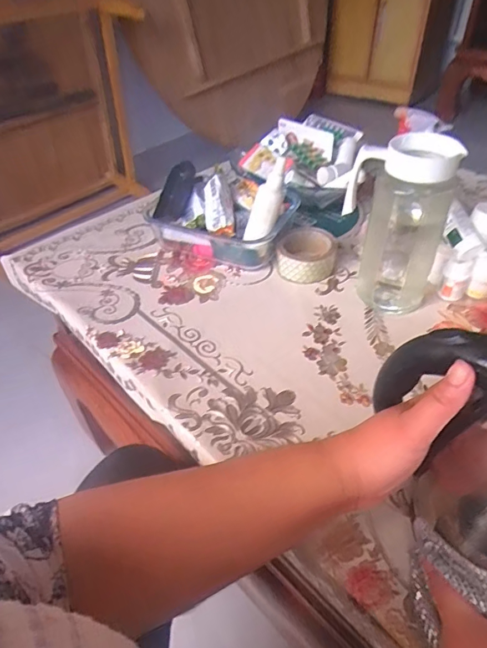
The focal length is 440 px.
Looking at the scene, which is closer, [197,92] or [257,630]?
[257,630]

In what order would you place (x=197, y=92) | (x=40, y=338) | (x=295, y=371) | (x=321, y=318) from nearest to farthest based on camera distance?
(x=295, y=371) < (x=321, y=318) < (x=40, y=338) < (x=197, y=92)

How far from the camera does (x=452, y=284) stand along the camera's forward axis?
0.57 metres

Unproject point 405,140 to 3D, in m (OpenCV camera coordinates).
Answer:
(0.178, -0.201, 0.479)

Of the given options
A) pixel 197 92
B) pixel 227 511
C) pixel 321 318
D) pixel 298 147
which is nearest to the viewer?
pixel 227 511

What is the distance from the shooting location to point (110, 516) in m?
0.29

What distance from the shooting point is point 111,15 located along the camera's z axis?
1.18 m

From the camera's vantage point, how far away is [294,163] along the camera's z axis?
28.23 inches

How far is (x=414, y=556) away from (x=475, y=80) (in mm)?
2754

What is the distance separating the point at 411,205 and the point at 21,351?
4.450 feet

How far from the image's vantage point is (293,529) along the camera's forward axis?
0.982 ft

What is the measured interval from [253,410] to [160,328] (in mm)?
176

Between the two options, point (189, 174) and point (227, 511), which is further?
point (189, 174)

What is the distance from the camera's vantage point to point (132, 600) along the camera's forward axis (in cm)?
27.4

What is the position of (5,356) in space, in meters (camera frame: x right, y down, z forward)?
(-0.787, 0.107, 1.447)

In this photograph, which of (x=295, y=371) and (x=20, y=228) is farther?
(x=20, y=228)

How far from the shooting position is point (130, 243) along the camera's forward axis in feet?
2.33

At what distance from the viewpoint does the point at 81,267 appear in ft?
2.18

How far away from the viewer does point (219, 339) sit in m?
0.55

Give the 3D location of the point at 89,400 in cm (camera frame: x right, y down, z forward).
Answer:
(-26.7, 13.2, 75.6)

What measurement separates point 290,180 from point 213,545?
566mm

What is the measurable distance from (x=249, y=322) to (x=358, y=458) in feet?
0.96

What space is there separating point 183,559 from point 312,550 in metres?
0.13
